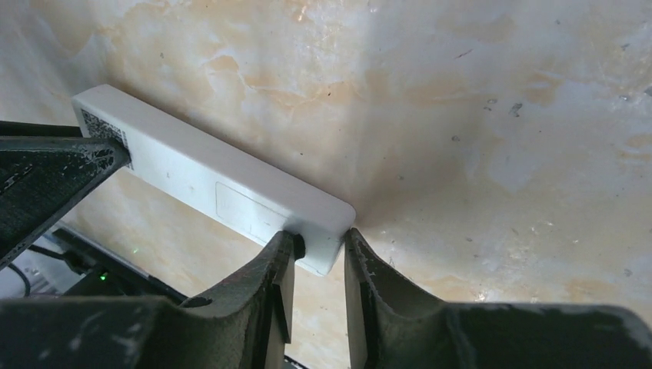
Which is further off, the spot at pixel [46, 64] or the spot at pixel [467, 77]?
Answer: the spot at pixel [46, 64]
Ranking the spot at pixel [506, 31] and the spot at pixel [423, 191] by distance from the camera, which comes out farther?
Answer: the spot at pixel [423, 191]
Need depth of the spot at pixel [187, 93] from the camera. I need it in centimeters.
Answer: 14.0 centimetres
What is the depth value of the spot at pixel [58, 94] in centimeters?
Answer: 19.1 centimetres
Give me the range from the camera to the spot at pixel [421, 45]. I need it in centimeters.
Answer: 8.8 centimetres
